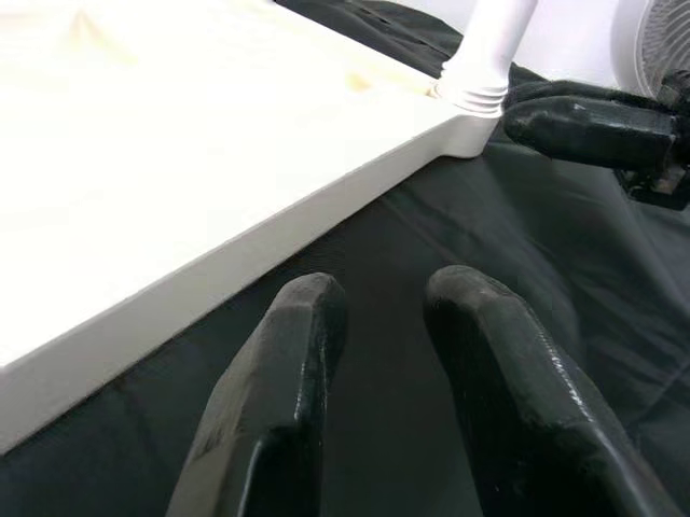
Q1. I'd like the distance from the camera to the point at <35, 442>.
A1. 0.122 metres

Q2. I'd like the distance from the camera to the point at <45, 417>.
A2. 0.126 metres

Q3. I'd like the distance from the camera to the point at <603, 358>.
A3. 0.215 metres

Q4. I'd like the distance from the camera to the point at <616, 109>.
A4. 0.179 metres

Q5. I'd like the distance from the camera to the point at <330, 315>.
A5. 0.080 metres

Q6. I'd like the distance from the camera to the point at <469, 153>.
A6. 0.304 metres

